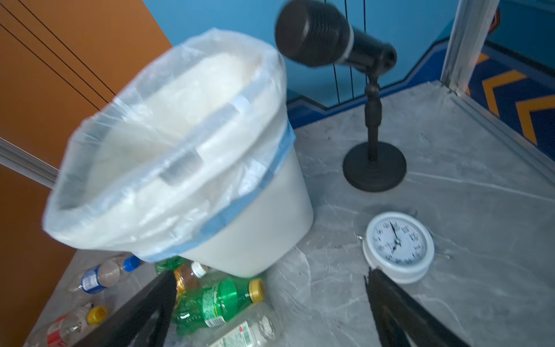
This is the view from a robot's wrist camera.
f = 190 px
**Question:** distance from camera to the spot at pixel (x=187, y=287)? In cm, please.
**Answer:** That's 36.2 cm.

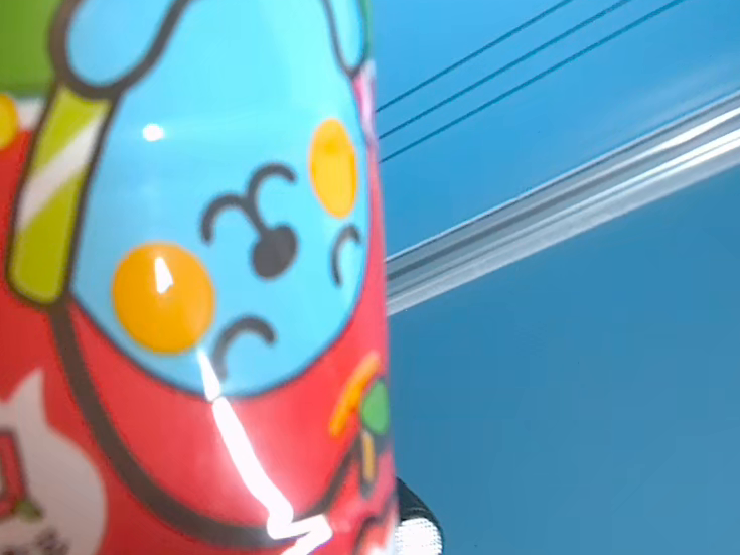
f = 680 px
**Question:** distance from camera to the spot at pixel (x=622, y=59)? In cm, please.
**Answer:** That's 64.6 cm.

